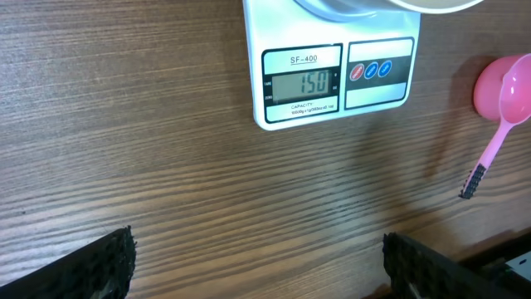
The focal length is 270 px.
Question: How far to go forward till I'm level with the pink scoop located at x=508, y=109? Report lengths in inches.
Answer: 8.7 in.

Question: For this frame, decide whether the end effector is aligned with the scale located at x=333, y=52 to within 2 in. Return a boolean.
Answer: False

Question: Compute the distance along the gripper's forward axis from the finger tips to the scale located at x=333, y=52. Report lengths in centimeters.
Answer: 14.9 cm.

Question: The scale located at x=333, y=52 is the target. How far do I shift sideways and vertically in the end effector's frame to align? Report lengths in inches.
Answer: 2.0 in right, then 1.9 in up.

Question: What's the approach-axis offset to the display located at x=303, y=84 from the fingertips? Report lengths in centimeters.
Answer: 14.0 cm.

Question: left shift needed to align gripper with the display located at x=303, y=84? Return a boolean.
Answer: False

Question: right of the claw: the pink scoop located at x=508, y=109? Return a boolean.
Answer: True

